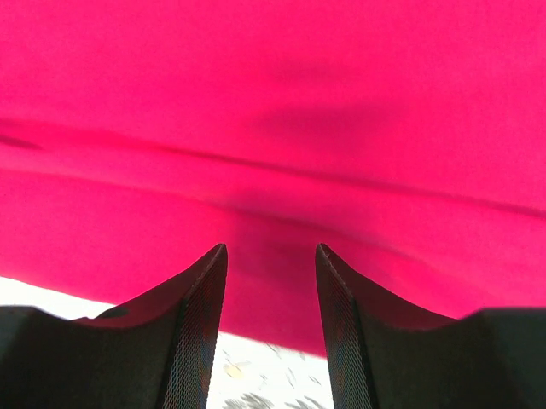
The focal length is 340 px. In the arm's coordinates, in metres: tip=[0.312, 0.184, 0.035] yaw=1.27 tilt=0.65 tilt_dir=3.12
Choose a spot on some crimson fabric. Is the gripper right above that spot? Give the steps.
Crimson fabric: at (171, 128)
Going straight down, the gripper lands at: (279, 236)
Gap right in the picture ≈ -0.052 m
Gap up in the picture ≈ 0.053 m
Picture right, in the arm's axes = (cos(yaw), sin(yaw)) = (cos(1.27), sin(1.27)) = (0.296, 0.955)
Picture up, in the arm's axes = (-sin(yaw), cos(yaw)) = (-0.955, 0.296)
Move = gap right * picture right + gap up * picture up = -0.052 * (0.296, 0.955) + 0.053 * (-0.955, 0.296) = (-0.066, -0.034) m
New position = tip + move = (0.312, 0.184) + (-0.066, -0.034) = (0.246, 0.150) m
Length of the move = sqrt((-0.066)^2 + (-0.034)^2) = 0.074 m
Lined up (within 0.02 m)? 0.074 >= 0.02, so no
